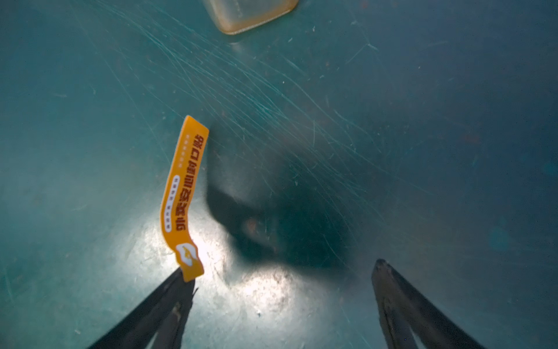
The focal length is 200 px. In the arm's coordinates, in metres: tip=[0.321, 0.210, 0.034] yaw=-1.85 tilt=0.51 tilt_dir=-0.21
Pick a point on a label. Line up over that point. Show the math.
Label: pixel (184, 199)
Where the gripper would land: (281, 256)
Error right in the image ~ -0.051 m
Error up in the image ~ 0.033 m
Image right, in the arm's axes = (cos(yaw), sin(yaw)) = (cos(-1.85), sin(-1.85)) = (-0.276, -0.961)
Image up, in the arm's axes = (-sin(yaw), cos(yaw)) = (0.961, -0.276)
Move = error right * image right + error up * image up = -0.051 * (-0.276, -0.961) + 0.033 * (0.961, -0.276) = (0.046, 0.040) m
Goal = tip + move = (0.321, 0.210) + (0.046, 0.040) = (0.367, 0.250) m
Length of the move = sqrt(0.046**2 + 0.040**2) = 0.061 m
Lined up before moving (within 0.02 m)? 0.061 >= 0.02, so no
